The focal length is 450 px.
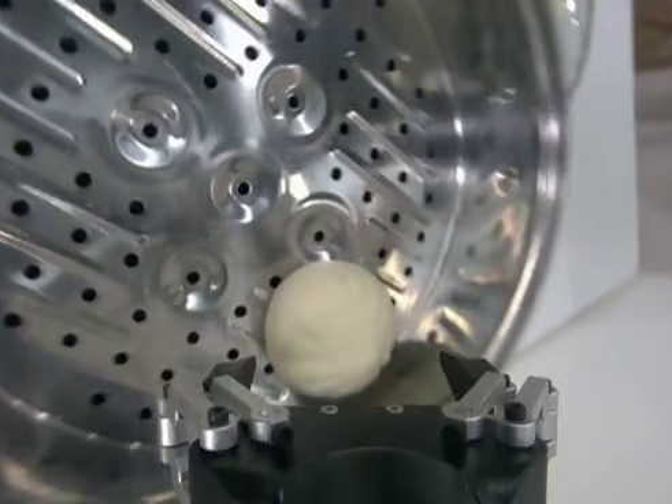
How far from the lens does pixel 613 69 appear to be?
566mm

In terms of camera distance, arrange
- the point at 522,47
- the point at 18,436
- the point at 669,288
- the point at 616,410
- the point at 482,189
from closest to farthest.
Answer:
the point at 18,436, the point at 522,47, the point at 482,189, the point at 616,410, the point at 669,288

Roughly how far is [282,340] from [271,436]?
85 mm

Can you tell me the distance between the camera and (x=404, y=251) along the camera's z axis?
0.938 feet

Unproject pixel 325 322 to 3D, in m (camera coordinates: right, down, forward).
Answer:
(-0.005, 0.035, 0.221)

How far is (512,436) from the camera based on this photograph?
0.15 metres

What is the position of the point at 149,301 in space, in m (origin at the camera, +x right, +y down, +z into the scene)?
(-0.092, 0.025, 0.222)

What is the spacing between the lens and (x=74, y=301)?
0.21 meters

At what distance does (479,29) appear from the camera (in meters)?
0.24

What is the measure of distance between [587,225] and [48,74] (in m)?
0.62

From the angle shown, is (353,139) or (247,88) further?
(353,139)

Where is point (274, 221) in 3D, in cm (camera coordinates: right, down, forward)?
(-3.3, -1.6, 24.3)

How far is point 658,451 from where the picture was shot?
1.434ft

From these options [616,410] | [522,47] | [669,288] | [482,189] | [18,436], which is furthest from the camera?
[669,288]

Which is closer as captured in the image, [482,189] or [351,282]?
[351,282]

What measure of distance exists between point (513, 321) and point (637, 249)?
1.798ft

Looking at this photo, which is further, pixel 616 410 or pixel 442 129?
pixel 616 410

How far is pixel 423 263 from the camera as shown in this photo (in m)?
0.29

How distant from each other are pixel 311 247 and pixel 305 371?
0.07 metres

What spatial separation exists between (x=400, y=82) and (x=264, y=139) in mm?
90

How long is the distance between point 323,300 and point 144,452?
121 mm

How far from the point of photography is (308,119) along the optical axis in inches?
9.51

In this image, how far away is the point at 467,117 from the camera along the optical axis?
271 millimetres
